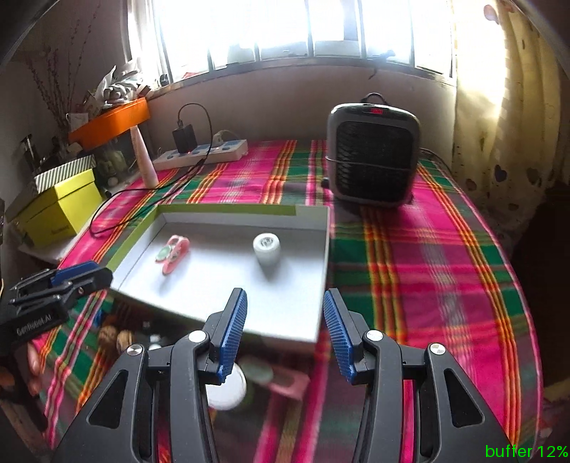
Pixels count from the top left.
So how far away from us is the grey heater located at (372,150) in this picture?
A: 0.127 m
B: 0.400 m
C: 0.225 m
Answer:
C: 0.225 m
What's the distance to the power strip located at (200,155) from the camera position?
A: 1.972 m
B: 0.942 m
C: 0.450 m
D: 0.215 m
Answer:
C: 0.450 m
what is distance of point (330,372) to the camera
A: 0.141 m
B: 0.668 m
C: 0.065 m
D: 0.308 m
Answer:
A: 0.141 m
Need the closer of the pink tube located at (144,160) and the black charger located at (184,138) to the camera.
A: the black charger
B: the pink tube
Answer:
B: the pink tube
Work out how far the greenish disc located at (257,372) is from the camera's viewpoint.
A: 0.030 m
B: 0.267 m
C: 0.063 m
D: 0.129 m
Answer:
D: 0.129 m
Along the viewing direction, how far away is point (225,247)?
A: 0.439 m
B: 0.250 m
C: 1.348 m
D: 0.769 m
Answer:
B: 0.250 m
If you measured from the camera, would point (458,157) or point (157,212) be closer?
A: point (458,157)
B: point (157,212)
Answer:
B: point (157,212)
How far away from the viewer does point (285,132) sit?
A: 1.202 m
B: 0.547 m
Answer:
B: 0.547 m
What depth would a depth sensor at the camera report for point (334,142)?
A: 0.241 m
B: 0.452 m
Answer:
A: 0.241 m
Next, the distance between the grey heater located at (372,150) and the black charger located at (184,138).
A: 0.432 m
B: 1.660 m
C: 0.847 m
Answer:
A: 0.432 m
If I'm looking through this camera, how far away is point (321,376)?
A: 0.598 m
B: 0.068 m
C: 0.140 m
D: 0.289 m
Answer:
C: 0.140 m
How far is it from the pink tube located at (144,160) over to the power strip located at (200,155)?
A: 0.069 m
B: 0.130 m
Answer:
B: 0.130 m
